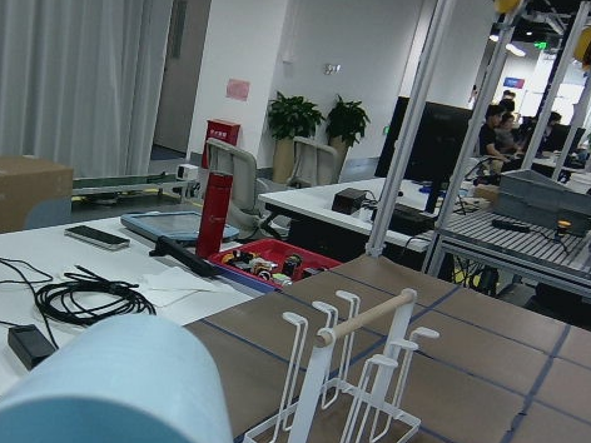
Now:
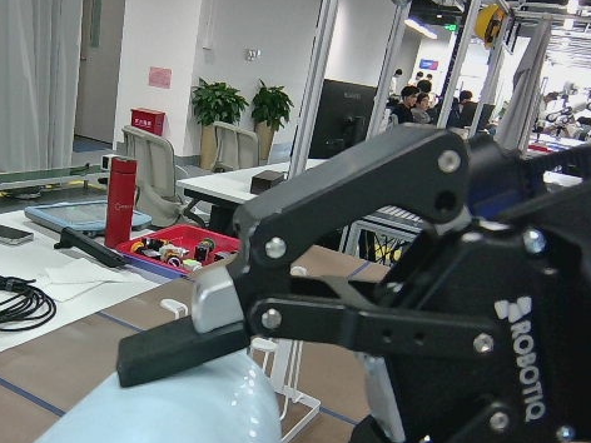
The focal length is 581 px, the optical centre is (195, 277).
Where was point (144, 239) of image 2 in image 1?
[234, 251]
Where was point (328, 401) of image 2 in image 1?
[428, 421]
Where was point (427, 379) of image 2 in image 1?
moved
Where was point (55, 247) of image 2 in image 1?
[150, 254]
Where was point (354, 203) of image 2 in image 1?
moved
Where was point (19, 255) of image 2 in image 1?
[118, 261]
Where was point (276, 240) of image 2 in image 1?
moved
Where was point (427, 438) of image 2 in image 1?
moved
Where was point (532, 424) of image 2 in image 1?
moved
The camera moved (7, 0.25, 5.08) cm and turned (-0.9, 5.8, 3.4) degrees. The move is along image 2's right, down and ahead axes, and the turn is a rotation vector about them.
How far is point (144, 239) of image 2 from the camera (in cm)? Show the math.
In image 1: (234, 251)
Lens distortion: small
Without the rotation = (234, 251) rotated by (0.9, -5.8, -3.4) degrees = (173, 241)
Parallax in x = 173 - 144 = 29 px
Pixels from centre = 173 - 195 = -22 px
Depth = (focal length * move right - pixels from centre * move ahead) / parallax = (581 * 7 - (-22) * 5.08) / 29 = (4067 - (-111.76)) / 29 = 4178.76 / 29 = 144.1 cm
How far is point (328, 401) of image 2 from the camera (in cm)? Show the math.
In image 1: (428, 421)
Lens distortion: small
Without the rotation = (428, 421) rotated by (0.9, -5.8, -3.4) degrees = (369, 395)
Parallax in x = 369 - 328 = 41 px
Pixels from centre = 369 - 195 = 174 px
Depth = (focal length * move right - pixels from centre * move ahead) / parallax = (581 * 7 - 174 * 5.08) / 41 = (4067 - 883.92) / 41 = 3183.08 / 41 = 77.6 cm
